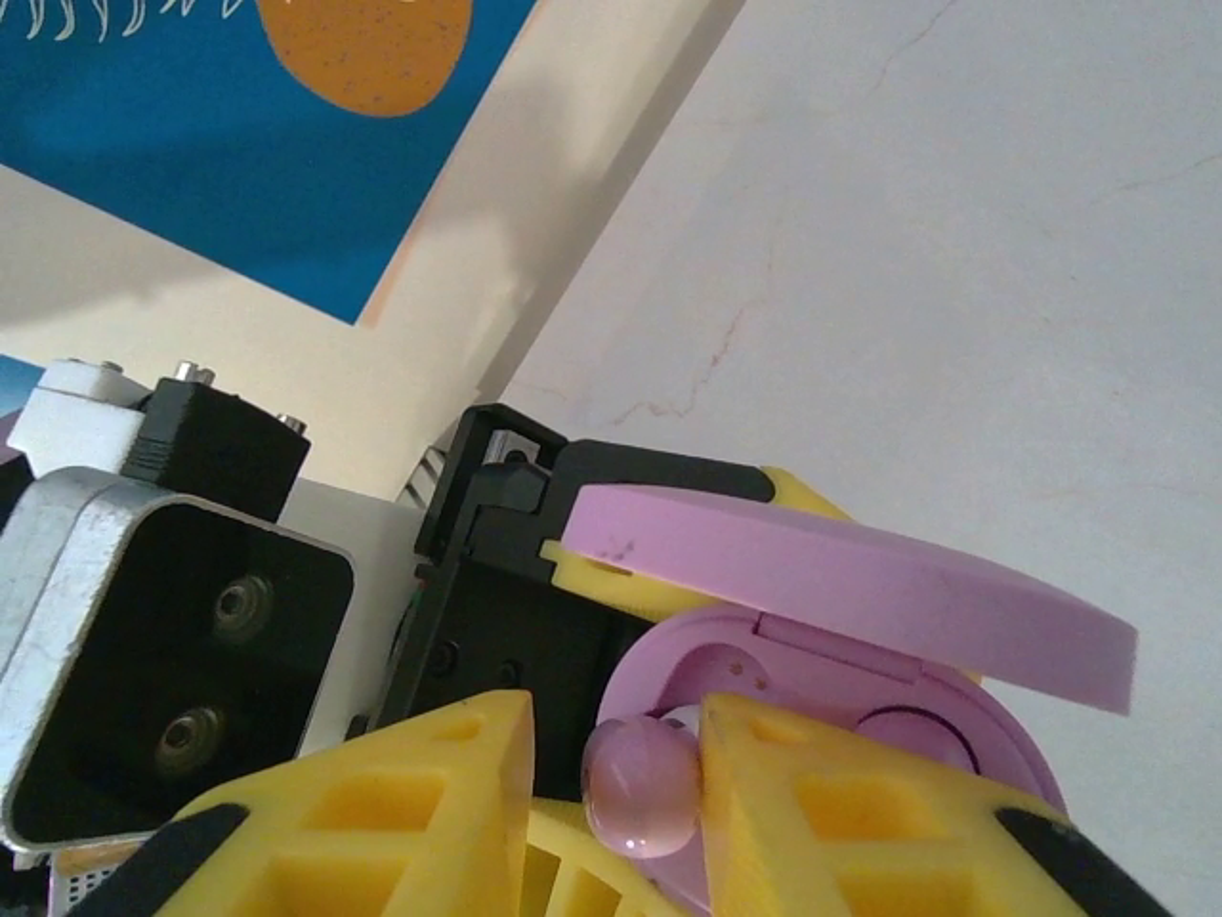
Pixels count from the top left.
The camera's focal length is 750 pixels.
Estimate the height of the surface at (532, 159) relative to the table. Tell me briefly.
The surface at (532, 159) is 0.06 m above the table.
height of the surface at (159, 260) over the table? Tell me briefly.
The surface at (159, 260) is 0.28 m above the table.
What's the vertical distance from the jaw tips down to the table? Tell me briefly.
The fingertips are 0.31 m off the table.
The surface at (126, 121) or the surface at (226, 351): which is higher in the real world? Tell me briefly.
Of the surface at (126, 121) and the surface at (226, 351), the surface at (126, 121) is higher.
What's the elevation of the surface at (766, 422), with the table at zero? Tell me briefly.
Measured up from the table, the surface at (766, 422) is at 0.00 m.
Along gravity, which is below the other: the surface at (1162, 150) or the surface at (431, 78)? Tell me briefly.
The one that's lower is the surface at (1162, 150).
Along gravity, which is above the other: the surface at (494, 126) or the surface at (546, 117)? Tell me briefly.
The one that's higher is the surface at (494, 126).
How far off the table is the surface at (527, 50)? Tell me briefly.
Relative to the table, the height of the surface at (527, 50) is 0.11 m.
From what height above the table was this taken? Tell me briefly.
The camera is 0.38 m above the table.
